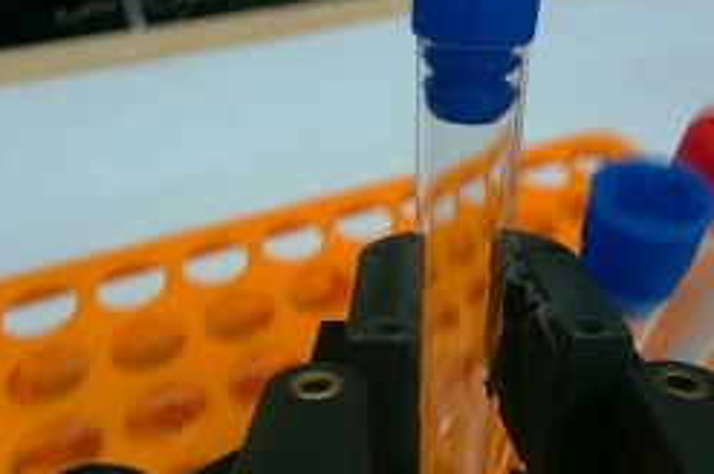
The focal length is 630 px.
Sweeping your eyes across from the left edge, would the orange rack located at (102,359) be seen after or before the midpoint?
before
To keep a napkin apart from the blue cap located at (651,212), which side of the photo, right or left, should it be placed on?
left
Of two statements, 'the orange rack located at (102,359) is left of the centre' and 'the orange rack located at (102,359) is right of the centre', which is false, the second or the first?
the second
